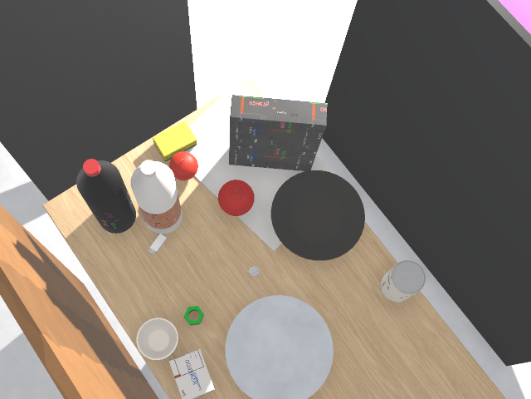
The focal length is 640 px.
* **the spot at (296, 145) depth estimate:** 1.4 m.
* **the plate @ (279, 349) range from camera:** 1.4 m.
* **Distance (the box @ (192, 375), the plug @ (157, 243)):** 0.3 m.
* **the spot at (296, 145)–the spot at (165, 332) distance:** 0.5 m.
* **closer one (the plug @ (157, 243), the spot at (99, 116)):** The plug @ (157, 243).
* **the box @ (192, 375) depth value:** 1.4 m.
